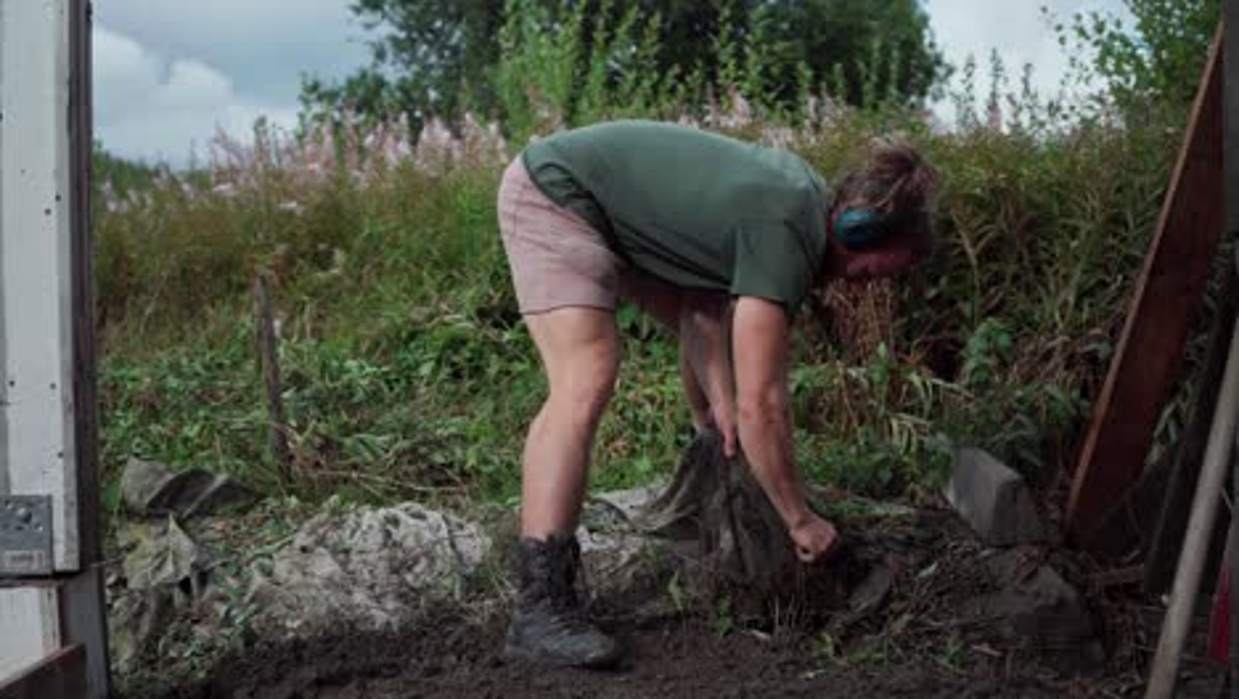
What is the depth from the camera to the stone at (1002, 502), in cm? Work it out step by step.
Edges: (957, 449), (1041, 542)
True size across the view ≈ 34.3 cm
Size in the image = sqrt((1041 - 957)^2 + (542 - 449)^2) = 125 px
Focal length ≈ 1580 px
Distance from the camera = focal length * true size / size in the image = 1580 * 34.3 / 125 = 433.6 cm
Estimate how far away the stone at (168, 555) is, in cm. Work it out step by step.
Edges: (121, 563), (206, 563)
True size across the view ≈ 24.2 cm
Size in the image = 206 - 121 = 85 px
Distance from the camera = focal length * true size / size in the image = 1580 * 24.2 / 85 = 449.8 cm
